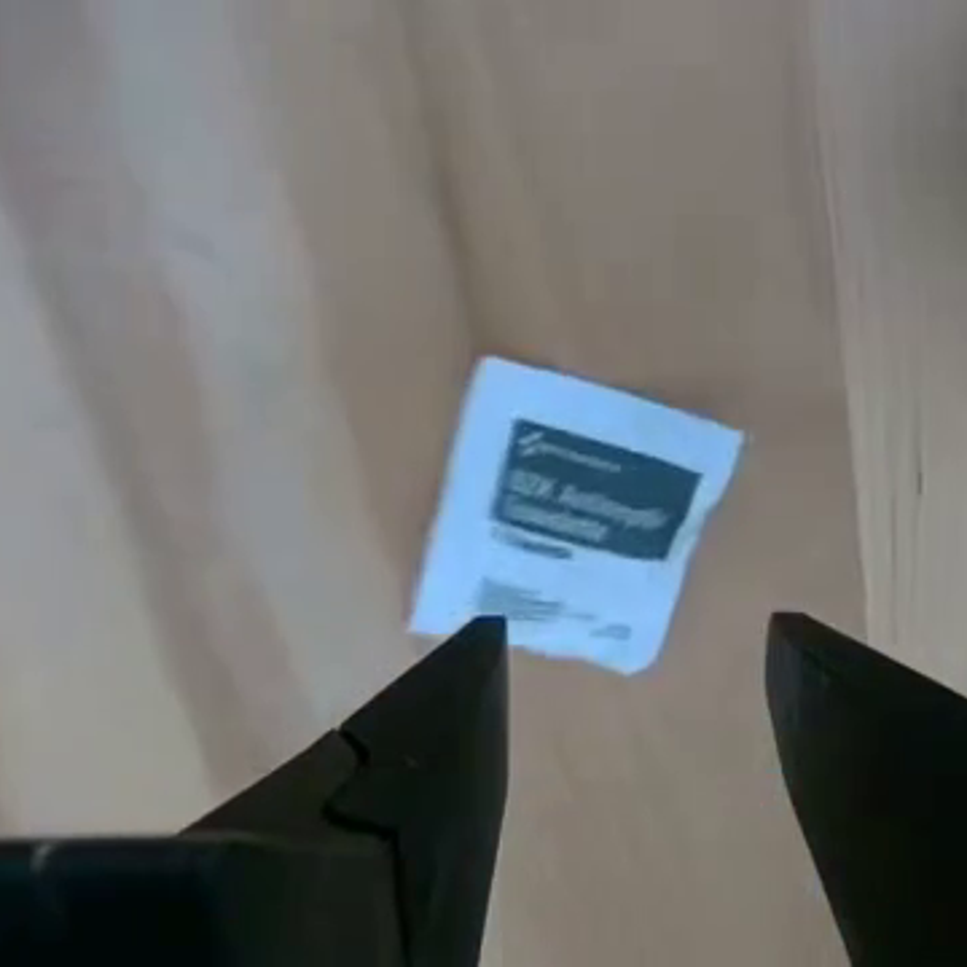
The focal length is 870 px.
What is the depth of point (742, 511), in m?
0.172
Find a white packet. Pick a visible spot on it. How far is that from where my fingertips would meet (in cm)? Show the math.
Where the fingertips would meet: pixel (633, 644), depth ~ 11.0 cm
White packet: pixel (589, 471), depth ~ 16.5 cm
Forward = object depth - fingertip depth = 16.5 - 11.0 = 5.5 cm
Right of the fingertips ~ -0.3 cm
Down from the fingertips ~ -2.3 cm
Straight-line distance = sqrt(forward**2 + right**2 + down**2) = sqrt(5.5**2 + (-0.3)**2 + (-2.3)**2) = 6.0 cm
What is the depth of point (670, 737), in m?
0.185
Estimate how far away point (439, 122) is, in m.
0.146
